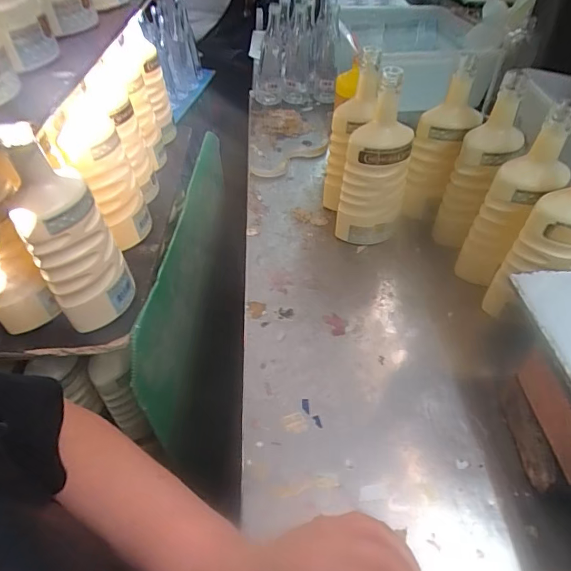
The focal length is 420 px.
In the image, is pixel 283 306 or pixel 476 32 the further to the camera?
pixel 476 32

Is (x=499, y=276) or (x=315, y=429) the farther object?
(x=499, y=276)

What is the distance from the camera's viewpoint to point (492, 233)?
1.845 ft

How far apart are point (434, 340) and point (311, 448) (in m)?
0.223

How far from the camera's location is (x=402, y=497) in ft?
1.333

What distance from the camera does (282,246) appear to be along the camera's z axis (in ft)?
2.212

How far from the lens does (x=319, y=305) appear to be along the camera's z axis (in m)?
0.586

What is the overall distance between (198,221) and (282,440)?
46.3cm

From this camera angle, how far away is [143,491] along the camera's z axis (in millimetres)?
328

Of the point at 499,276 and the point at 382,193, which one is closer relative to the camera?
the point at 499,276

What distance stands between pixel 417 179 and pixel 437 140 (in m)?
0.087

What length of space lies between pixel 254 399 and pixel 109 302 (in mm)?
214

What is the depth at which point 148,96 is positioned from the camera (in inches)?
27.48

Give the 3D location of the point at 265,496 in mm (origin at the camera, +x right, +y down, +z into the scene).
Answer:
(-19, 201, 400)

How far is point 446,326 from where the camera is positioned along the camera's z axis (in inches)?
22.40

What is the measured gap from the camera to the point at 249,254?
0.648 meters

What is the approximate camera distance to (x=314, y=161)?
2.785 ft

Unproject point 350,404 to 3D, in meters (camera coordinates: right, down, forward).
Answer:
(0.074, 0.135, 0.476)

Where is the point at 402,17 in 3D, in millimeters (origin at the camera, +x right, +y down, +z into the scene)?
(285, -654, 1003)

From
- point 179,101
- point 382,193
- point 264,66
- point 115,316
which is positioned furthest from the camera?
point 179,101

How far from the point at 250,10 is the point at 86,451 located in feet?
4.171

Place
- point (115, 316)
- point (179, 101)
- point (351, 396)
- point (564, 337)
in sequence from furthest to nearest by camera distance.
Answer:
point (179, 101)
point (115, 316)
point (351, 396)
point (564, 337)

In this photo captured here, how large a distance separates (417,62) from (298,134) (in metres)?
0.300
